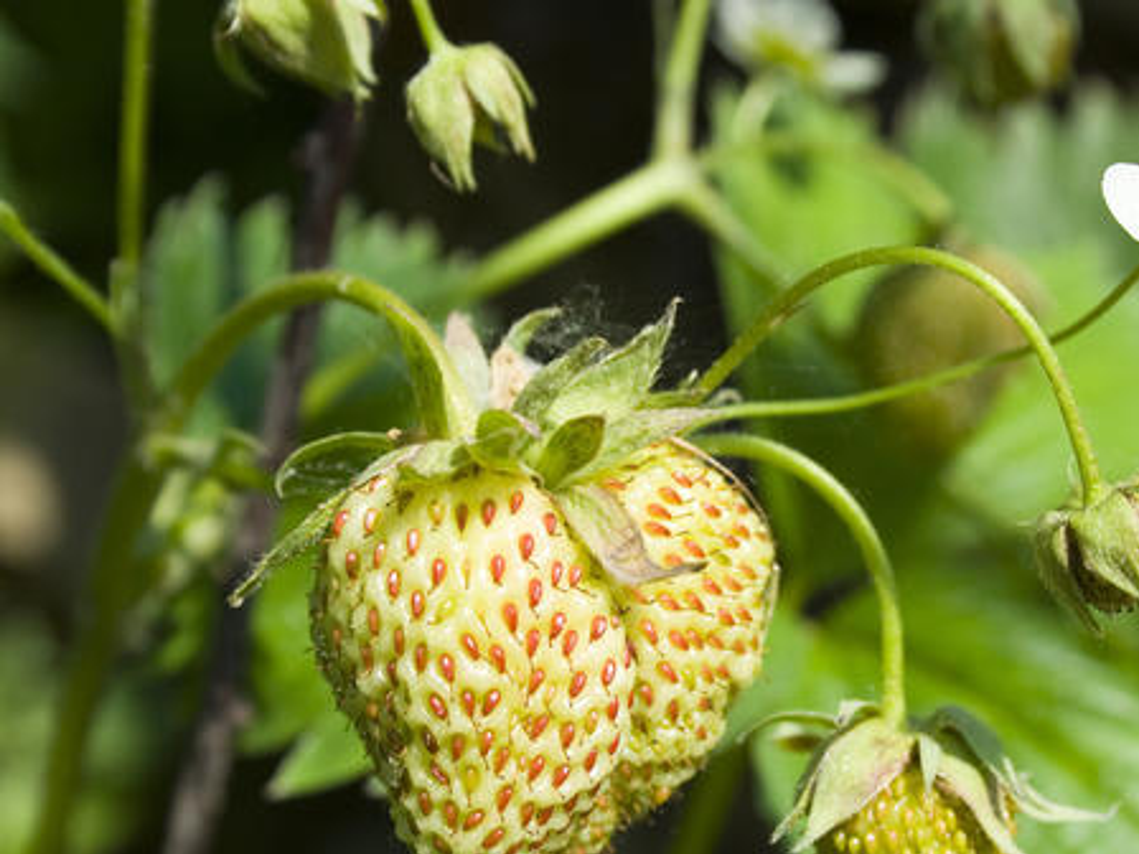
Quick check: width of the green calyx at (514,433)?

approx. 1.1 inches

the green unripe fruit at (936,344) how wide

approx. 0.6 inches

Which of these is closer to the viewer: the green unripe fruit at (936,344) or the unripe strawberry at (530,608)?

the unripe strawberry

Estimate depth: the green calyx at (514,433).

approx. 6.8 inches

